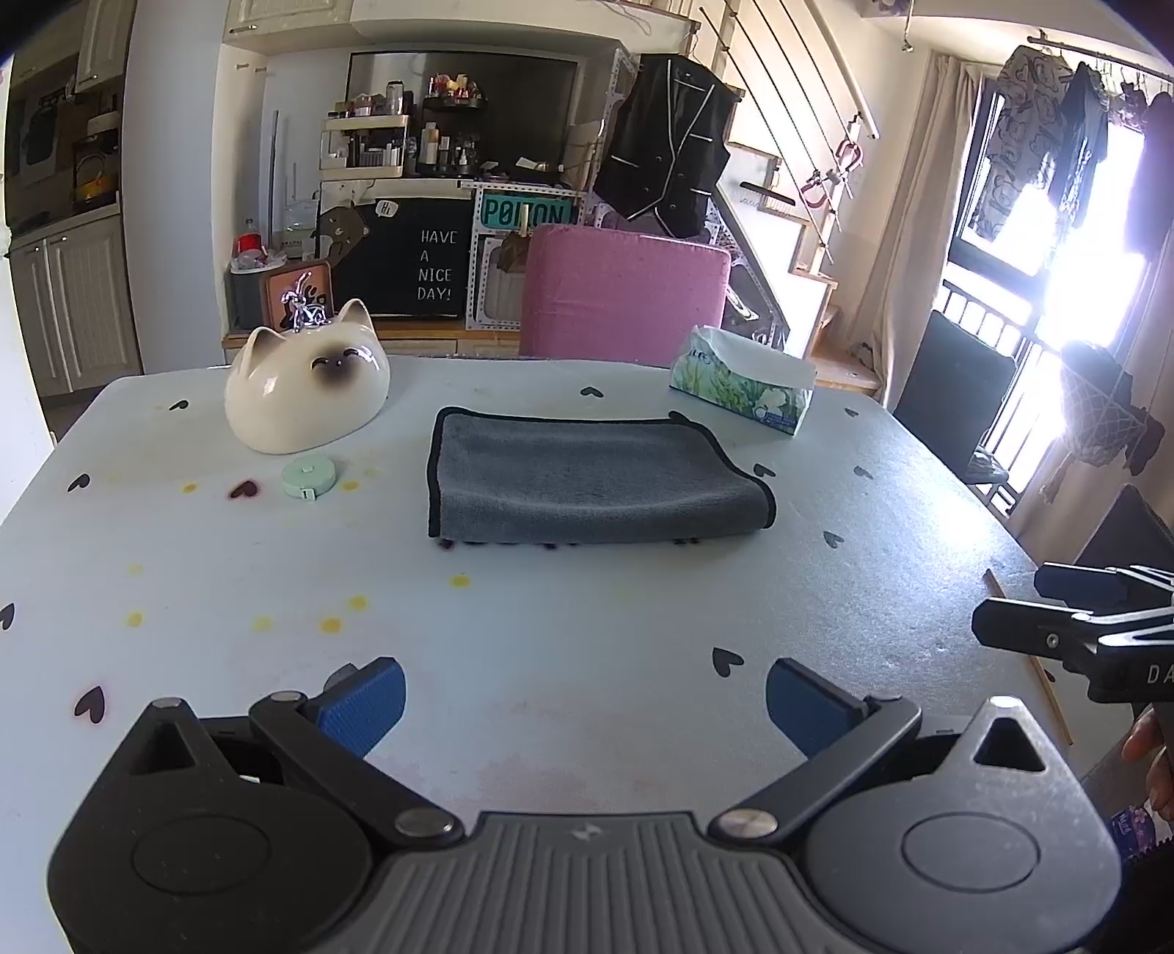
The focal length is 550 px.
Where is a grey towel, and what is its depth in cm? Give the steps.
Position in the image: (589, 477)
Edge pixels: (427, 475), (764, 482)
Apparent size = √((764 − 427)² + (482 − 475)²) = 337 px
Real size ≈ 29.4 cm
Distance from the camera = focal length × real size ÷ apparent size = 550 × 29.4 ÷ 337 = 48.0 cm
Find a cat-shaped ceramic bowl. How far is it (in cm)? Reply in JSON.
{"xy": [305, 395], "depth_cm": 43.5}
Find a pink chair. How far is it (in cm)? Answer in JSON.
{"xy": [623, 293], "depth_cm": 175.6}
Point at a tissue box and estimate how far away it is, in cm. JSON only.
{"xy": [741, 381], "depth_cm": 62.4}
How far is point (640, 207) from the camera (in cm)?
172.7
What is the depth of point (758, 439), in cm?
62.1
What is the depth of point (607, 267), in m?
1.687
